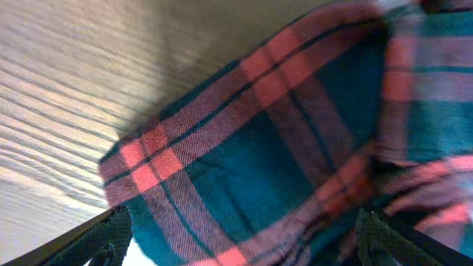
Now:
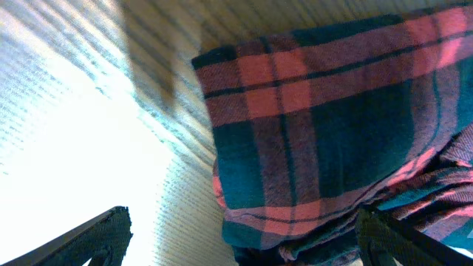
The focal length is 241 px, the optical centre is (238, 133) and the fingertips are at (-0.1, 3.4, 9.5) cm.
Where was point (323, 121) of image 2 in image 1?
[199, 176]
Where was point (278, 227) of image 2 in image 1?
out of view
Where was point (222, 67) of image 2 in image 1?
[112, 160]
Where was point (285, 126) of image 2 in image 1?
[167, 191]
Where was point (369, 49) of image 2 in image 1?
[211, 103]
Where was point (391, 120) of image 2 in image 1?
[266, 152]
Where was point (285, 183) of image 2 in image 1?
[189, 239]
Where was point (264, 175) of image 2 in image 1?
[167, 236]
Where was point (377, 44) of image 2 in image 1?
[217, 96]
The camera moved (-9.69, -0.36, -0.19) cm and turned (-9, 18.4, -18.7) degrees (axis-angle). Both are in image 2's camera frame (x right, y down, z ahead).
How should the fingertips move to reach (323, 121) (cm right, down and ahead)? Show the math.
In image 1: (199, 176)
Lens distortion: small
With the camera's turn undone = (199, 176) rotated by (9, -18.4, 18.7) degrees = (107, 111)
Shift in x = 107 - 323 = -216 px
Pixels from centre = 107 - 238 = -131 px
Depth = (focal length * move right - pixels from centre * move ahead) / shift = (241 * (-9.69) - (-131) * (-0.19)) / (-216) = (-2335.29 - 24.89) / (-216) = -2360.18 / (-216) = 10.9 cm
Right of the camera = (x - centre x) * depth / focal length = (323 - 238) * 10.9 / 241 = 3.8 cm
Down from the camera = (y - centre y) * depth / focal length = (121 - 133) * 10.9 / 241 = -0.5 cm
Offset = (right, down, depth) - fingertips = (3.8, -0.5, 10.9) - (-0.1, 3.4, 9.5) = (3.9, -3.9, 1.4) cm
Is that point where the fingertips would close? no
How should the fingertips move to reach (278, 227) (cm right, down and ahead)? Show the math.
In image 1: out of view, so can't triangulate
Depth ≈ 13.3 cm
Right of the camera = (x - centre x) * depth / focal length = (278 - 238) * 13.3 / 241 = 2.2 cm
Down from the camera = (y - centre y) * depth / focal length = (227 - 133) * 13.3 / 241 = 5.2 cm
Offset = (right, down, depth) - fingertips = (2.2, 5.2, 13.3) - (-0.1, 3.4, 9.5) = (2.3, 1.8, 3.8) cm
Is that point where the fingertips would close? no
